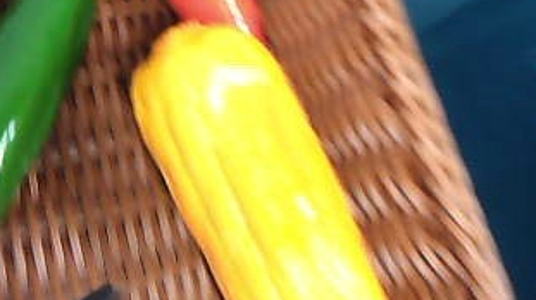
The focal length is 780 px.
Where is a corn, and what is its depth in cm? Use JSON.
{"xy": [226, 130], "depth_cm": 21.8}
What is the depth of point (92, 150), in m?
0.251
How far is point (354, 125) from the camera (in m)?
0.251
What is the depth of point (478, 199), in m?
0.308
